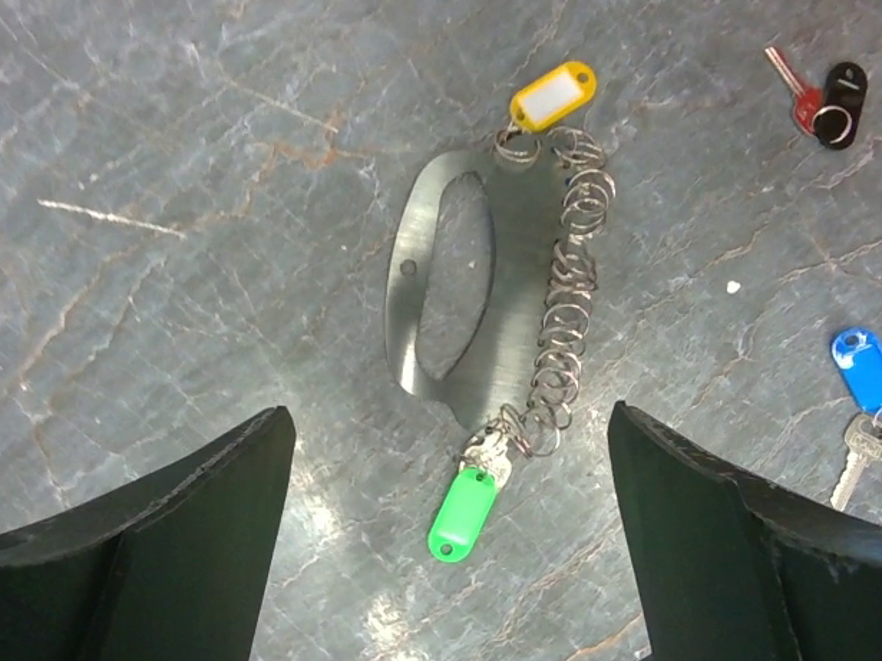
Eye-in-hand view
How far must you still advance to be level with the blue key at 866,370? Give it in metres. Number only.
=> 0.111
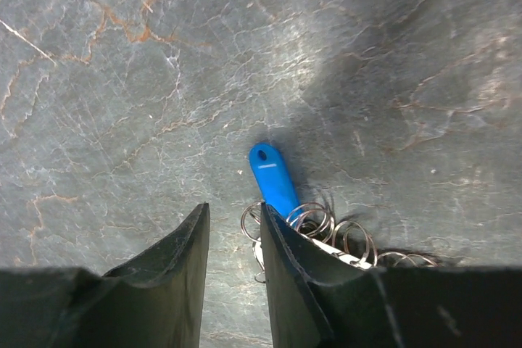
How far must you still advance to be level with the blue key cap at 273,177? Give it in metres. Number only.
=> 0.016
